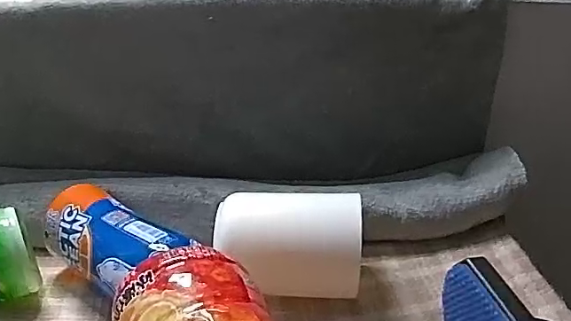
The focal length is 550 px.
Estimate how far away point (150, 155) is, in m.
0.470
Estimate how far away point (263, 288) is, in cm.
36.1
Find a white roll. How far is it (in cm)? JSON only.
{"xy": [296, 240], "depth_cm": 34.7}
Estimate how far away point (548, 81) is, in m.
0.457
